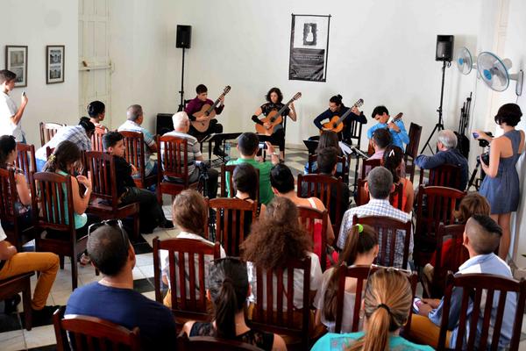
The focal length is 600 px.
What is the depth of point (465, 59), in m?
7.771
